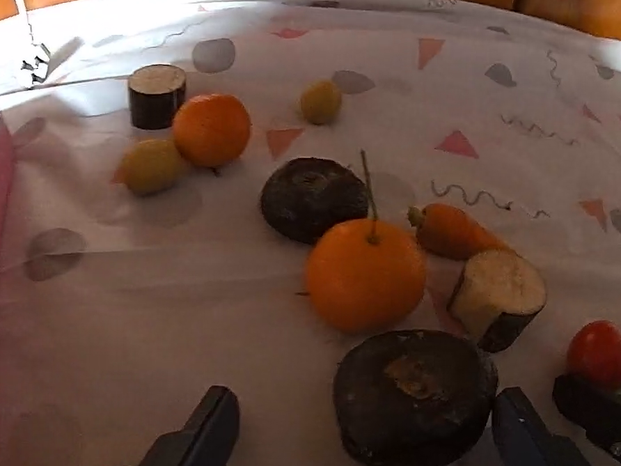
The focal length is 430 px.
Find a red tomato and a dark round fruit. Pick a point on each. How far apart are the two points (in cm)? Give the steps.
Red tomato: pixel (601, 355), depth ≈ 14.0 cm
Dark round fruit: pixel (411, 395), depth ≈ 11.3 cm
Gap in the image plane ≈ 7.5 cm
Depth gap = 14.0 - 11.3 = 2.7 cm
Distance = √(gap in the image plane² + depth gap²) = √(7.5² + 2.7²) = 8.0 cm
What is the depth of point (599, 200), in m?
0.24
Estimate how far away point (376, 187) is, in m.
0.21
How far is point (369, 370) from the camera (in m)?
0.12
